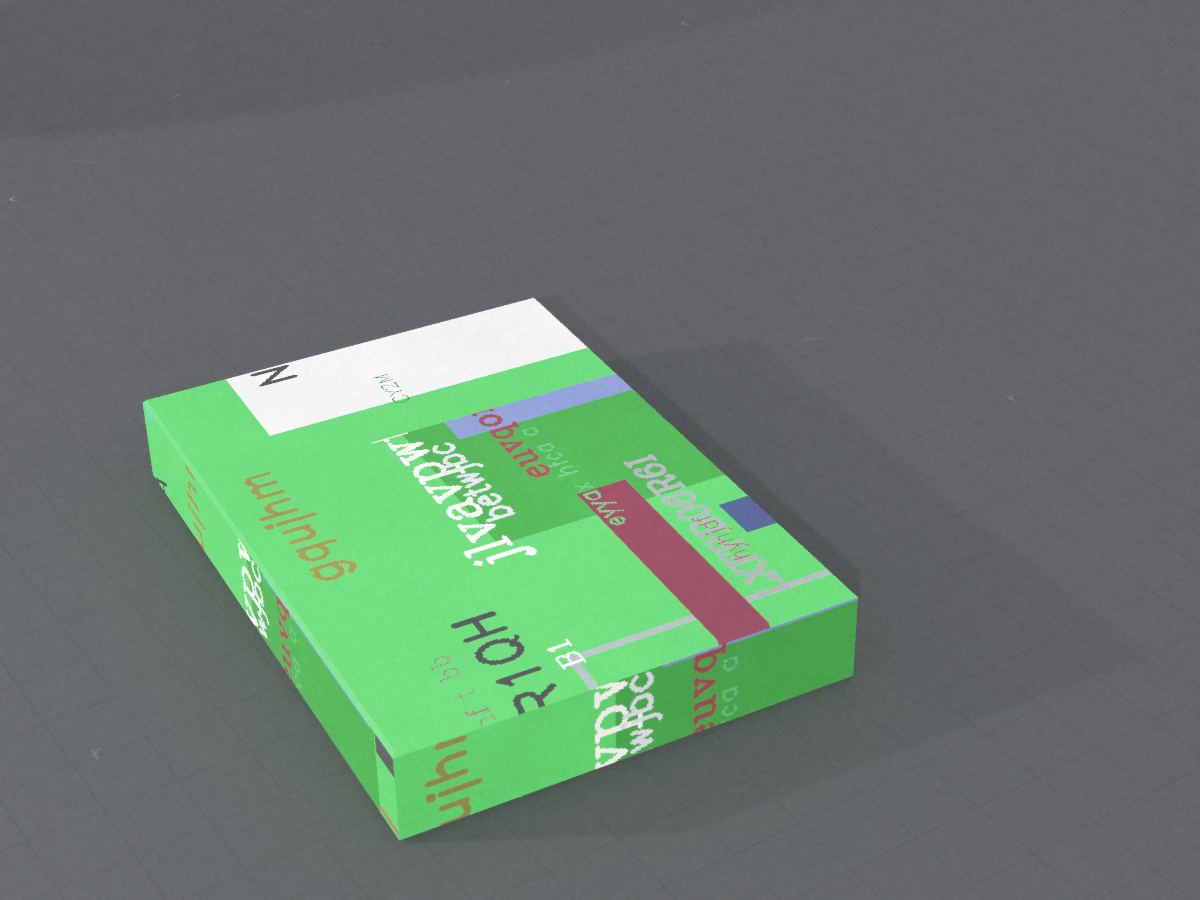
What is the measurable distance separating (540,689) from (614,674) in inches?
0.55

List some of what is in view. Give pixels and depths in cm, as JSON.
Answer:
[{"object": "box", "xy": [491, 559], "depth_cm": 43.3}]

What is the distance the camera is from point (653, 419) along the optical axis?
1.563 ft

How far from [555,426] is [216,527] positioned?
2.97 inches

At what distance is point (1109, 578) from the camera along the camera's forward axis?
460 millimetres

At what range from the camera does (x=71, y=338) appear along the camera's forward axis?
0.55 metres

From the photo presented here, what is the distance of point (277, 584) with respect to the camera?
0.43m

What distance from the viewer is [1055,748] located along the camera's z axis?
0.41 m

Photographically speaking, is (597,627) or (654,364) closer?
(597,627)

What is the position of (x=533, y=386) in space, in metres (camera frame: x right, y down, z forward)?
(-0.015, -0.014, 0.489)

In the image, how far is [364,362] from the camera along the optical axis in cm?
49.9

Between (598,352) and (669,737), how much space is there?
0.492 ft

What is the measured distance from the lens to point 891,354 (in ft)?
1.77

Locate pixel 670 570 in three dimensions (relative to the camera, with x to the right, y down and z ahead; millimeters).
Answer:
(14, 23, 429)

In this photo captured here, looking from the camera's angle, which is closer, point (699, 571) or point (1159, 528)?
point (699, 571)

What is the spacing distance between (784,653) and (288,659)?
0.318 ft

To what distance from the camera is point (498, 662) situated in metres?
0.41

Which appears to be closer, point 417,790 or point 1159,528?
point 417,790
